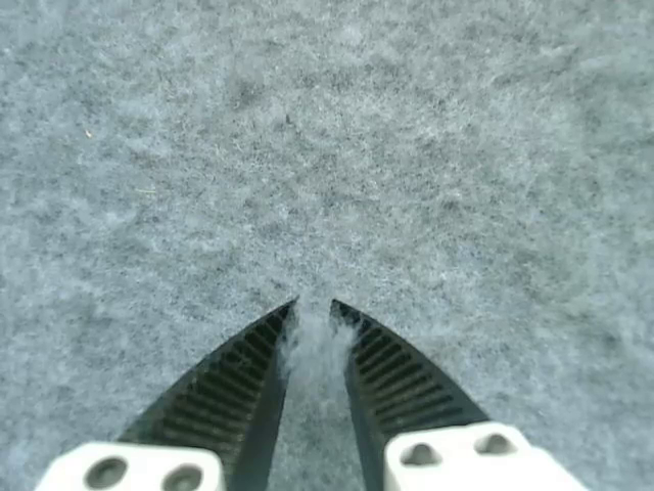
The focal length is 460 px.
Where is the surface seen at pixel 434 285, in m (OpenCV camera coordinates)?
(0.033, 0.013, 0.140)

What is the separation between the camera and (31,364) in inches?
5.52

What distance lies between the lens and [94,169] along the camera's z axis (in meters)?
0.145

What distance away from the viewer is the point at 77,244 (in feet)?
0.472

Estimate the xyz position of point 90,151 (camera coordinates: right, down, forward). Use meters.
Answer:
(-0.074, -0.028, 0.146)

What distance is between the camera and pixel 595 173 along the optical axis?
14.2cm

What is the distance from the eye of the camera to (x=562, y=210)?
14.1 cm

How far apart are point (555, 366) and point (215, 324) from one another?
0.102 metres

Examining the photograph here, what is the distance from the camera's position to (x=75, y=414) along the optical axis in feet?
0.454

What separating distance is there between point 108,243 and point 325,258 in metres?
0.067

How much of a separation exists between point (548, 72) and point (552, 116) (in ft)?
0.047

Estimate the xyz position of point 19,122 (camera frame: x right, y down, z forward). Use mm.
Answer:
(-98, -39, 149)

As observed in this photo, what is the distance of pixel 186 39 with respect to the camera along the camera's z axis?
0.151 metres

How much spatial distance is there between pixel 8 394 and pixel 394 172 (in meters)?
0.136

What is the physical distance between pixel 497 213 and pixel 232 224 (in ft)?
0.268

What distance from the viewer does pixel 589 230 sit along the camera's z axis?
0.140 meters

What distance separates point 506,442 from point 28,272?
5.55 inches

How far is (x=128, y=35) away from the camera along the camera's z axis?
15.1 cm
